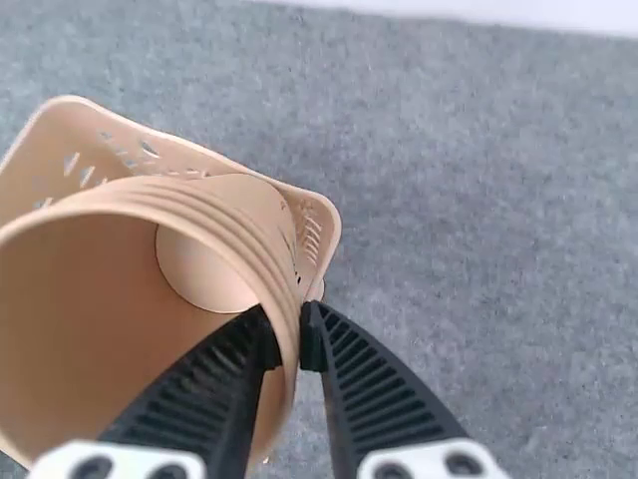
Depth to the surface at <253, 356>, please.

about 10.5 cm

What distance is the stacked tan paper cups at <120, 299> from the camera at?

about 17.2 cm

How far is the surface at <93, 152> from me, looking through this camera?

about 23.7 cm

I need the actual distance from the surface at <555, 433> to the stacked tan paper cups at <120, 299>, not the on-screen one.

about 30.8 cm

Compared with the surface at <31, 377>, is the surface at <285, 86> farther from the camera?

yes

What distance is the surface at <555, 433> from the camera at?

about 32.3 cm

